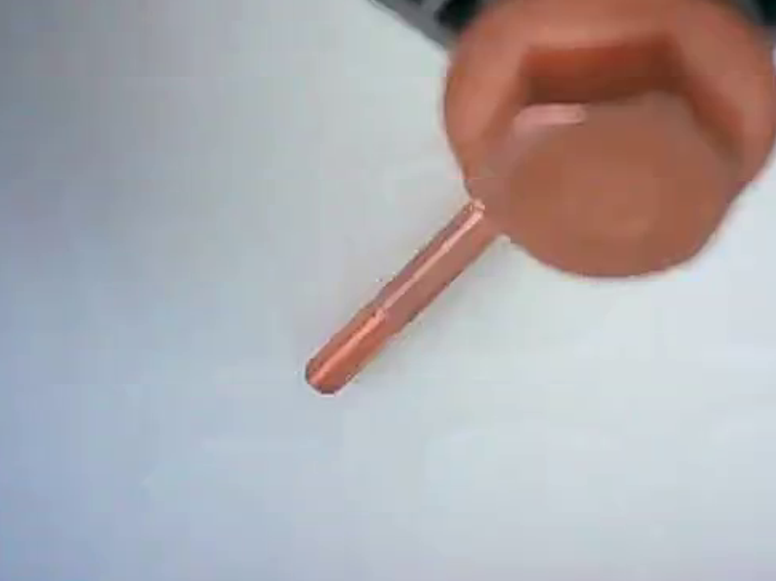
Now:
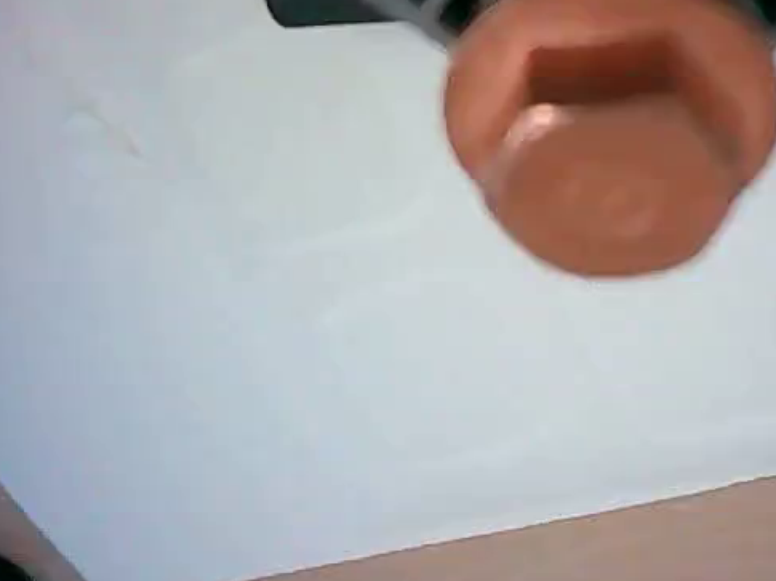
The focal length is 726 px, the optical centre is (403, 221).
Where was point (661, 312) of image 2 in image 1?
out of view
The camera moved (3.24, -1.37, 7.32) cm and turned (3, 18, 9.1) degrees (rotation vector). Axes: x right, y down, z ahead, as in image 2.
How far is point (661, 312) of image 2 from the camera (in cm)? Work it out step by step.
Match in image 1: out of view, so can't triangulate
Depth by eye ≈ 22.9 cm
